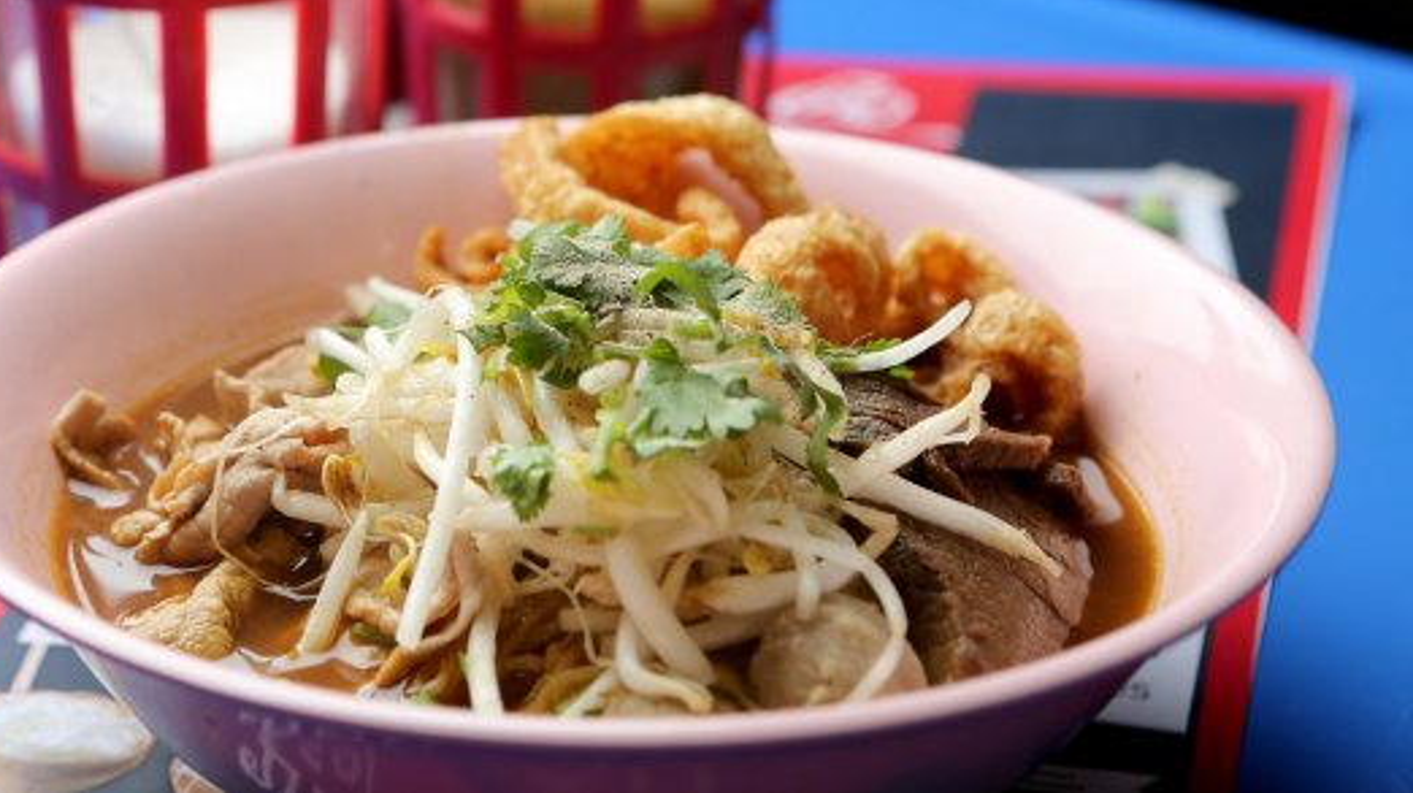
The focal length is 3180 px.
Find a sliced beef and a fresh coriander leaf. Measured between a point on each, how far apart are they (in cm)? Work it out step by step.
Sliced beef: pixel (970, 572), depth ≈ 41.5 cm
Fresh coriander leaf: pixel (691, 404), depth ≈ 39.5 cm
Offset across the image ≈ 4.3 cm
Depth offset = 41.5 - 39.5 = 2.0 cm
Straight-line distance = sqrt(offset across the image^2 + depth offset^2) = sqrt(4.3^2 + 2.0^2) = 4.7 cm
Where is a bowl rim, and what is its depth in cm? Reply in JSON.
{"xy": [659, 726], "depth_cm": 36.1}
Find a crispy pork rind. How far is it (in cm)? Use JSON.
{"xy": [648, 174], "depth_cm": 52.5}
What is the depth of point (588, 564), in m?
0.401
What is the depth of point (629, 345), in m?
0.412
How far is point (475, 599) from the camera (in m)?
0.405
